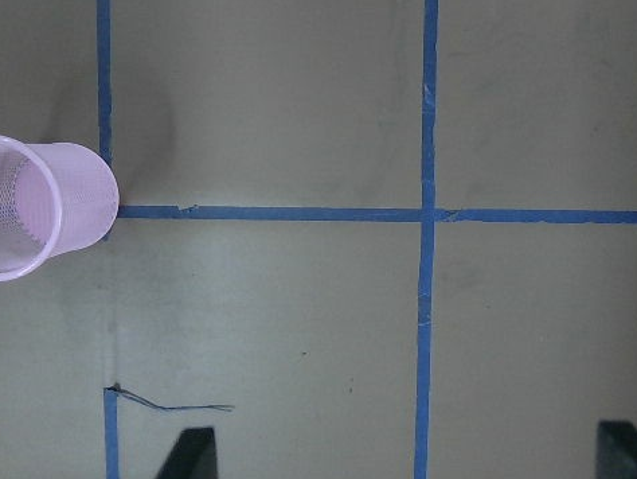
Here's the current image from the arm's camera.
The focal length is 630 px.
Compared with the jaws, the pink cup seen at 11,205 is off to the left.
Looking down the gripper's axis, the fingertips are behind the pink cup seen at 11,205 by 0.316 metres.
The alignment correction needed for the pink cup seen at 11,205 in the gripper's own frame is 0.273 metres left and 0.029 metres up.
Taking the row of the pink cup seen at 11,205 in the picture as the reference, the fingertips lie below it.
